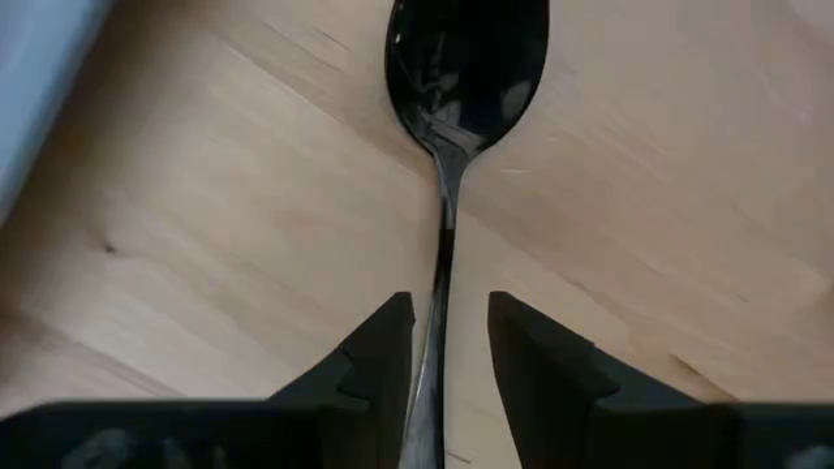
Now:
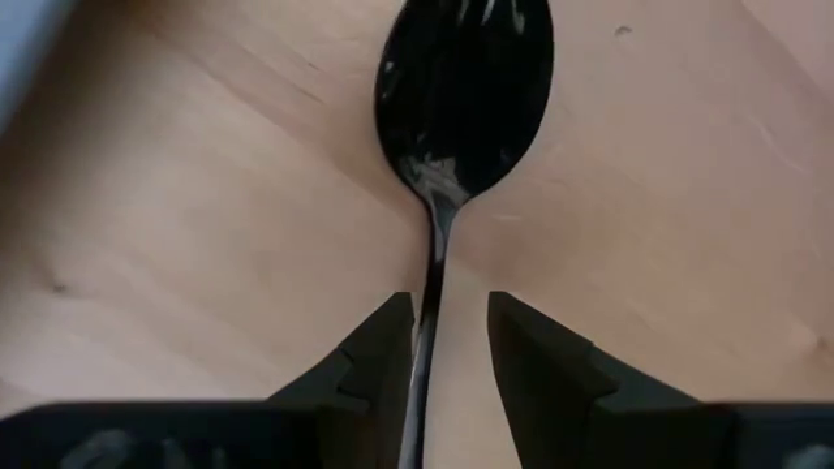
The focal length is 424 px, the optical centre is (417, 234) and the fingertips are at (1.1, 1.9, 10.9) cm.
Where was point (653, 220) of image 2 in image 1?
[657, 170]
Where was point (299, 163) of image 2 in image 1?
[320, 128]
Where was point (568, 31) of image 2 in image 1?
out of view
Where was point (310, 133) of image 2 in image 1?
[329, 100]
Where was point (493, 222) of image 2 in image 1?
[502, 176]
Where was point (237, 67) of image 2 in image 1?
[259, 39]
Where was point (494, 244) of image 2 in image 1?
[505, 199]
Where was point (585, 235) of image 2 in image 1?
[592, 186]
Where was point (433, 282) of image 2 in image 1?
[445, 248]
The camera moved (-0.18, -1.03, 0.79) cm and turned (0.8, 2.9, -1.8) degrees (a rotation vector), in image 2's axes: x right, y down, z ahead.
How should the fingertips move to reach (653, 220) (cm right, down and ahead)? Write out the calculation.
Match in image 1: (657, 170)
Lens distortion: small
Without the rotation = (657, 170) rotated by (-0.8, -2.9, 1.8) degrees = (631, 185)
Disparity in y = 185 - 220 = -35 px
Pixels from centre = 185 - 234 = -49 px
Depth = (focal length * move down - pixels from centre * move ahead) / disparity = (424 * (-1.03) - (-49) * 0.79) / (-35) = (-436.72 - (-38.71)) / (-35) = -398.01 / (-35) = 11.4 cm
Right of the camera = (x - centre x) * depth / focal length = (653 - 417) * 11.4 / 424 = 6.3 cm
Down from the camera = (y - centre y) * depth / focal length = (220 - 234) * 11.4 / 424 = -0.4 cm
Offset = (right, down, depth) - fingertips = (6.3, -0.4, 11.4) - (1.1, 1.9, 10.9) = (5.2, -2.3, 0.5) cm
Between the fingers? no
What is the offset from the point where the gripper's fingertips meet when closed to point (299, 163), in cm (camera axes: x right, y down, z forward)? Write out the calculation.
Match in image 1: (320, 128)
Lens distortion: small
Without the rotation = (320, 128) rotated by (-0.8, -2.9, 1.8) degrees = (301, 130)
Disparity in y = 130 - 163 = -33 px
Pixels from centre = 130 - 234 = -104 px
Depth = (focal length * move down - pixels from centre * move ahead) / disparity = (424 * (-1.03) - (-104) * 0.79) / (-33) = (-436.72 - (-82.16)) / (-33) = -354.56 / (-33) = 10.7 cm
Right of the camera = (x - centre x) * depth / focal length = (299 - 417) * 10.7 / 424 = -3.0 cm
Down from the camera = (y - centre y) * depth / focal length = (163 - 234) * 10.7 / 424 = -1.8 cm
Offset = (right, down, depth) - fingertips = (-3.0, -1.8, 10.7) - (1.1, 1.9, 10.9) = (-4.1, -3.7, -0.2) cm
Between the fingers? no
